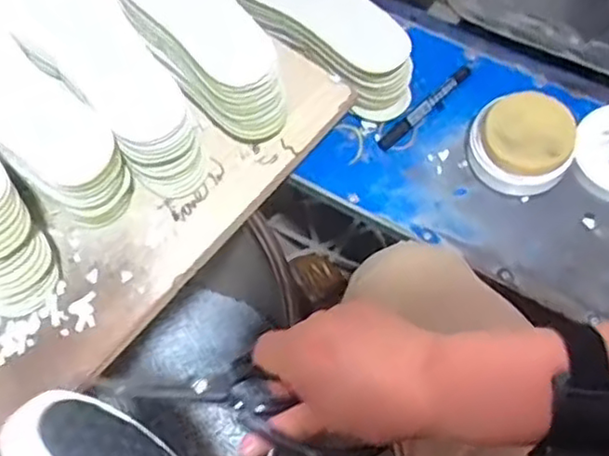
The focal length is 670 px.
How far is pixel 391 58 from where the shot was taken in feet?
2.294

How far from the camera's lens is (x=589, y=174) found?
2.377 feet

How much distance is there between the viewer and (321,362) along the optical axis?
374 mm

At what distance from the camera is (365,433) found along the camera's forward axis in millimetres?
370

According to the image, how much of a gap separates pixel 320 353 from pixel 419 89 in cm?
49.1

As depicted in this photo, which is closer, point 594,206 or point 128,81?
point 128,81

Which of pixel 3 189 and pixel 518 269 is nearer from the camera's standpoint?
pixel 3 189

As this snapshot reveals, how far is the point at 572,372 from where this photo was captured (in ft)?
1.117

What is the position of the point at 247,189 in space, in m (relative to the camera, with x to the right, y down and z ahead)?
(-0.055, -0.037, 0.660)

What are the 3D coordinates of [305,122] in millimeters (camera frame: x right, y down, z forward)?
(1, -109, 697)

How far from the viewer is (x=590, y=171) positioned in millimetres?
721

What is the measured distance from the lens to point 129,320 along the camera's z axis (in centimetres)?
60.6

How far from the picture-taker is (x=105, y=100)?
585mm

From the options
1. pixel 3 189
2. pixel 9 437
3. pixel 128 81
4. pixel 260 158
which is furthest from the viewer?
pixel 260 158

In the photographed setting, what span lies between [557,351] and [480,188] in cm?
37.5

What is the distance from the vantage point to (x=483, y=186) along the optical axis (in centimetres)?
70.5

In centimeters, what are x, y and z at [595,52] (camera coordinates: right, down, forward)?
(32.0, -19.3, 73.8)

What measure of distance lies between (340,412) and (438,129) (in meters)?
0.451

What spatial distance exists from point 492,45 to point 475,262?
0.937ft

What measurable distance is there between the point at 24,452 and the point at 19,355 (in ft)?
0.952

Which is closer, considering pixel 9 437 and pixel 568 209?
pixel 9 437

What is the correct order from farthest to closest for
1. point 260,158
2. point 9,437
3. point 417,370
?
point 260,158 > point 417,370 > point 9,437

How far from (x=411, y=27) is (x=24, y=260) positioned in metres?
0.515
